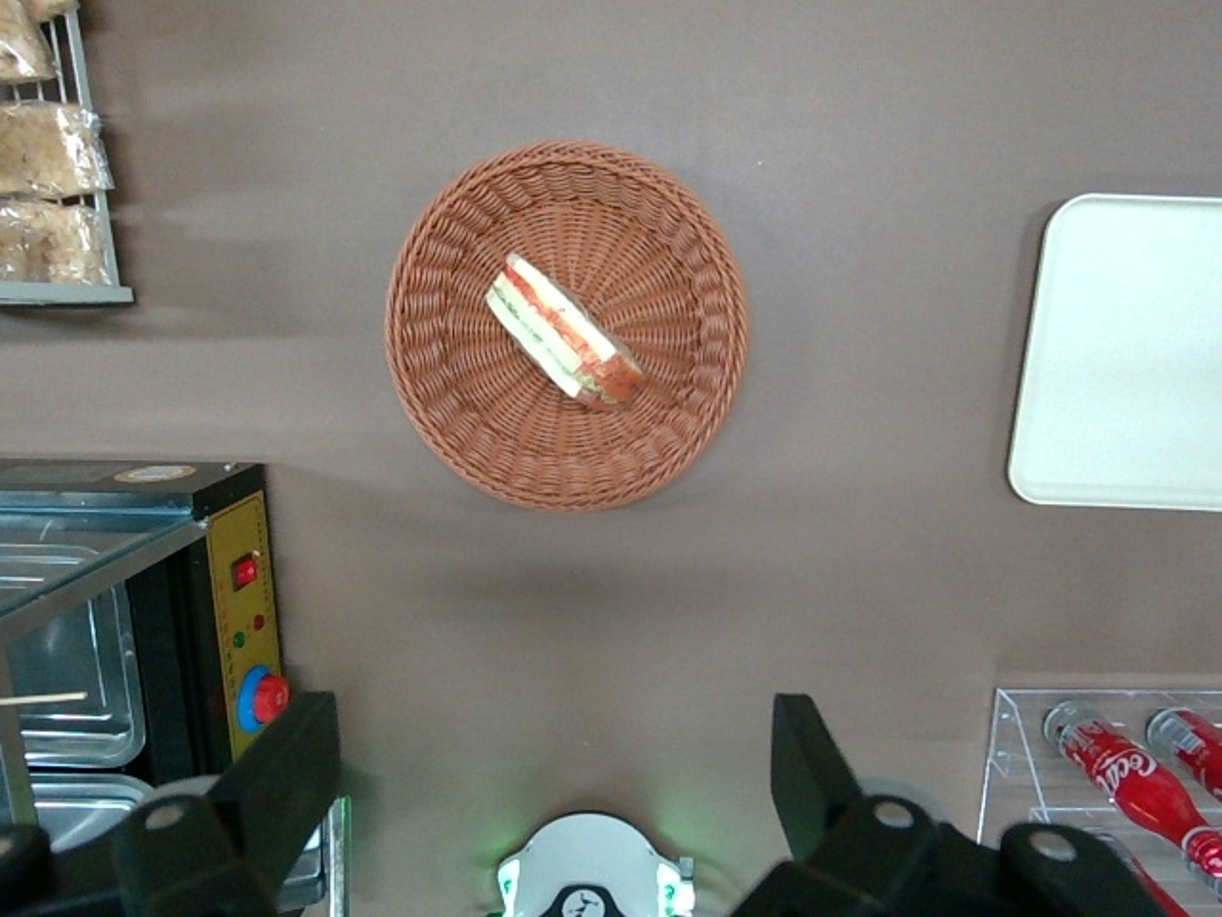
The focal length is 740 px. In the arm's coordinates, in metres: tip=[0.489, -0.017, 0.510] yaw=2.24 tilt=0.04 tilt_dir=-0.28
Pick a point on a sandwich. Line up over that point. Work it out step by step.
Sandwich: at (558, 335)
Spot straight below the gripper: (619, 419)
Gap right in the picture: about -0.041 m
Gap up in the picture: about 0.075 m
Picture right, in the arm's axes = (cos(yaw), sin(yaw)) = (cos(2.24), sin(2.24)) = (-0.620, 0.784)
Picture up, in the arm's axes = (-sin(yaw), cos(yaw)) = (-0.784, -0.620)
Move = gap right * picture right + gap up * picture up = -0.041 * (-0.620, 0.784) + 0.075 * (-0.784, -0.620) = (-0.033, -0.079) m
New position = tip + move = (0.489, -0.017) + (-0.033, -0.079) = (0.456, -0.096) m
Length of the move = sqrt((-0.033)^2 + (-0.079)^2) = 0.086 m
Lined up already (within 0.02 m)? 0.086 >= 0.02, so no
